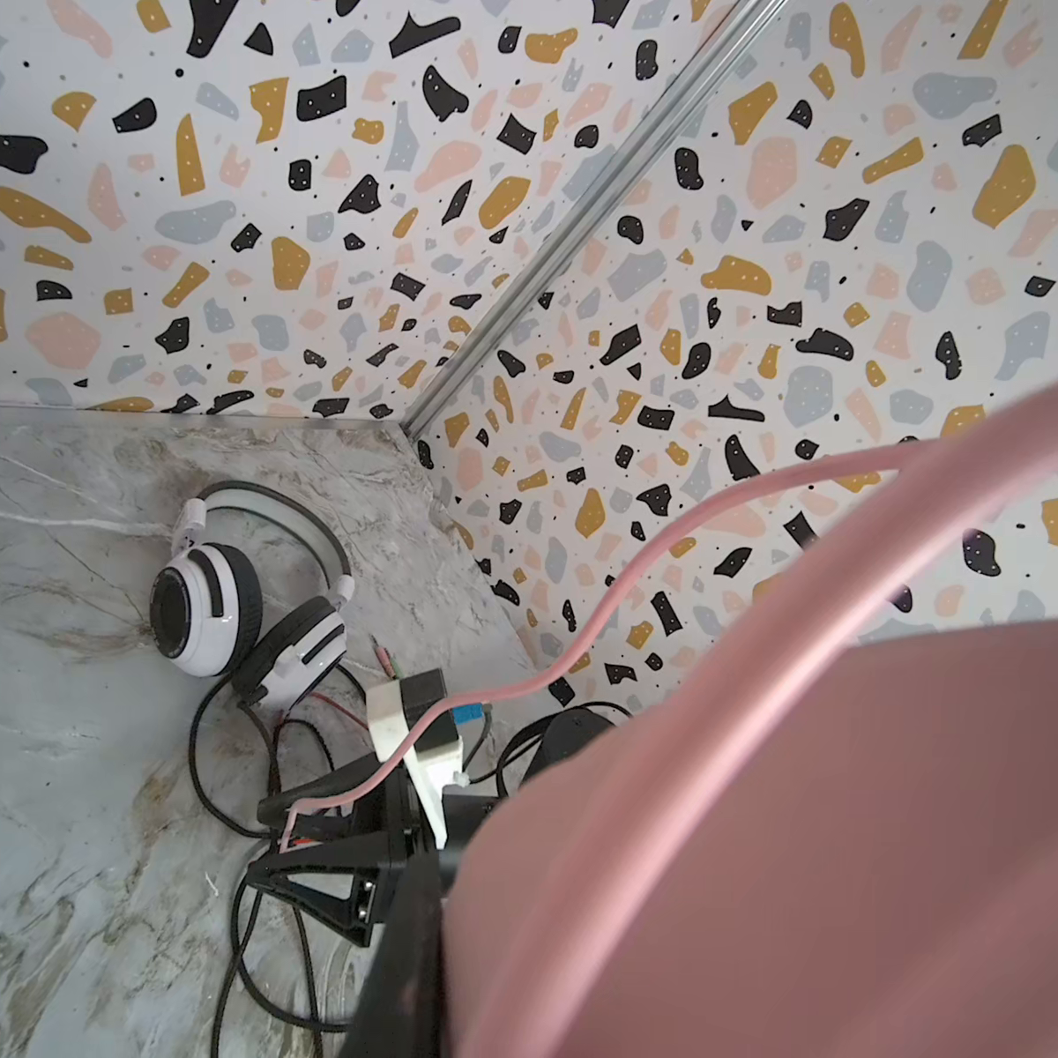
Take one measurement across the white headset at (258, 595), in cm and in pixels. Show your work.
True size ~ 14.4 cm
Edge pixels: (169, 561), (344, 629)
Size in the image = sqrt((344 - 169)**2 + (629 - 561)**2) = 188 px
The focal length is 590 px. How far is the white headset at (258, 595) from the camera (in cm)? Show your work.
Distance from the camera = focal length * true size / size in the image = 590 * 14.4 / 188 = 45.2 cm
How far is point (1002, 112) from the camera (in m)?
0.546
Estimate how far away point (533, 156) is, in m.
0.633
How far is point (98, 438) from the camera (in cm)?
55.5
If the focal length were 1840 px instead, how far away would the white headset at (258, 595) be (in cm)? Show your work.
Distance from the camera = focal length * true size / size in the image = 1840 * 14.4 / 188 = 140.9 cm
